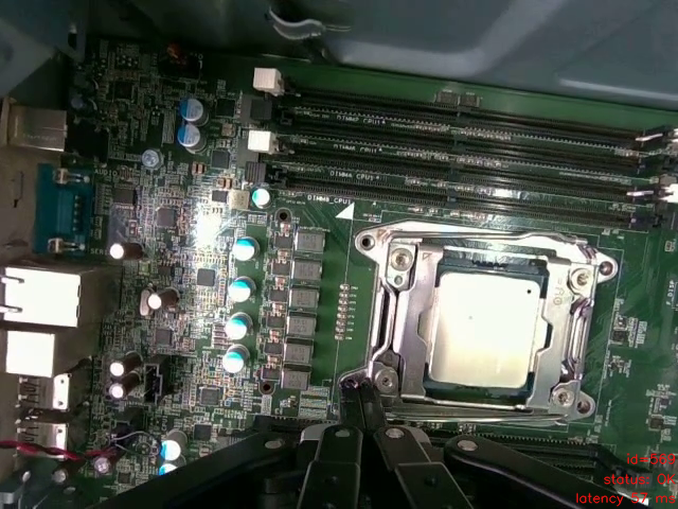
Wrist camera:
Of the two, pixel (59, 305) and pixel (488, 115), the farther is pixel (488, 115).
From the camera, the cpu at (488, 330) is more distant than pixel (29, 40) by 0.059 m.
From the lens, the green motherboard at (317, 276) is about 0.154 m away.
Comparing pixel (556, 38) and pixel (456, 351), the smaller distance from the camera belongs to pixel (556, 38).
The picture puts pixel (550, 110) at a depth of 0.158 m.
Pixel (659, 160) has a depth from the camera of 0.151 m.
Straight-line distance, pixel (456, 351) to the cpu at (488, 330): 0.015 m.
